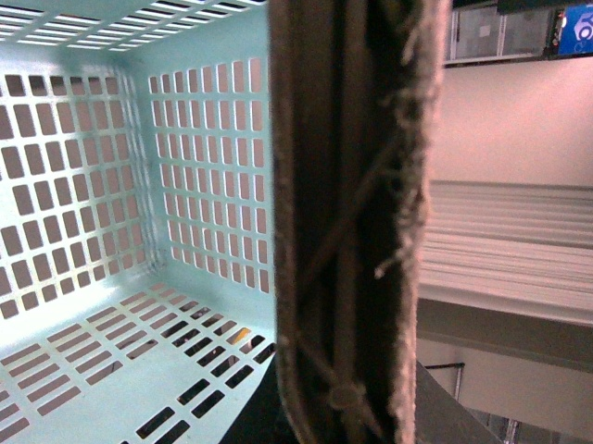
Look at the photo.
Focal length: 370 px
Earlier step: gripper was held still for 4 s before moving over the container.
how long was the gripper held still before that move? 4 s
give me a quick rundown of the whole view A pale plastic container with slotted walls fills the left side, and a dark out-of-focus object runs top to bottom through the middle. On the right there are light beige surfaces with horizontal ridges, and a bit of something blue in the top corner.
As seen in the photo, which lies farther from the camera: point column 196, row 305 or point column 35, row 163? point column 196, row 305
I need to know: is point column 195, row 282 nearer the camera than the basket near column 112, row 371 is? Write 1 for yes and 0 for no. 0
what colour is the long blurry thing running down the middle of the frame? dark brown, nearly black
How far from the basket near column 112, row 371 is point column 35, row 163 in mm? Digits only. 161
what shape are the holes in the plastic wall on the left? They're small rectangles with rounded corners, laid out in rows.
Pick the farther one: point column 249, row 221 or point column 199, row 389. point column 249, row 221
